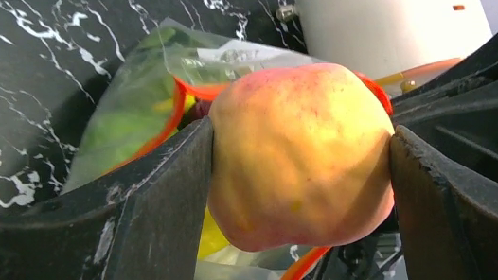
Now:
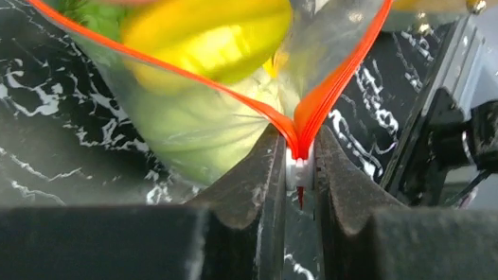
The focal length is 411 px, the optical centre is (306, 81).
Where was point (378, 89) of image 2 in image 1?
hidden
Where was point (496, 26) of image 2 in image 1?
hidden
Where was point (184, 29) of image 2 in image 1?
hidden
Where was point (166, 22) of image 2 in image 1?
hidden
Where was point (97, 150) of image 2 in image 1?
hidden
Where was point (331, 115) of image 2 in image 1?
hidden
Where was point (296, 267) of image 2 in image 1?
out of view
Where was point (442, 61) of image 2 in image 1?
hidden
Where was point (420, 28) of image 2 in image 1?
hidden
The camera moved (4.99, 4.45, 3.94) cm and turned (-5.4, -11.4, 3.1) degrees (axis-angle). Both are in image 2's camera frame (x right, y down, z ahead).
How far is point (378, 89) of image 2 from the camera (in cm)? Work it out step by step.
In image 1: hidden, so can't triangulate
Depth by eye ≈ 54.1 cm
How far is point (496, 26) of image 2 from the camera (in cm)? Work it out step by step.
In image 1: hidden, so can't triangulate
Depth by eye ≈ 75.6 cm
